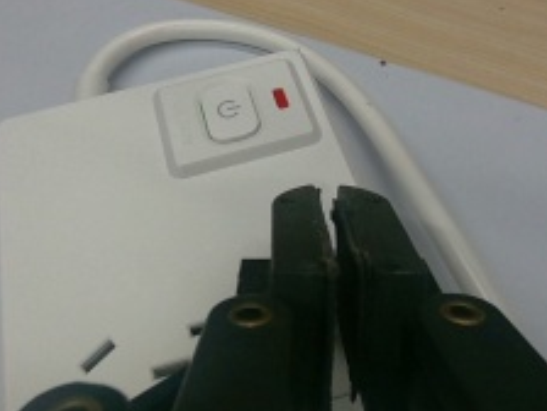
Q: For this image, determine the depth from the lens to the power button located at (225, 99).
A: The camera is 14 cm from the power button located at (225, 99).
